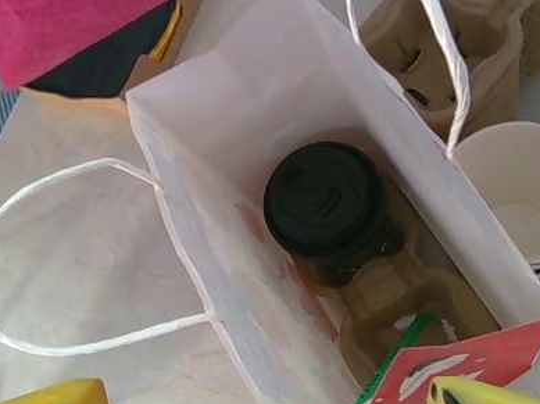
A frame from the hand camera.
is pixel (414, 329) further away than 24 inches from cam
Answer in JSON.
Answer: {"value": false}
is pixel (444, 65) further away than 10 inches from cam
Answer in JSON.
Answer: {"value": true}
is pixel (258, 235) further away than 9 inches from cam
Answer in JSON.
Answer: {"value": true}
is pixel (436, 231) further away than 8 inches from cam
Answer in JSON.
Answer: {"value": true}
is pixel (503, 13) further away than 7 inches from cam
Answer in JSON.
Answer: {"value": true}
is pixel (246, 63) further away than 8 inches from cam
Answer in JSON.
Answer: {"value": true}
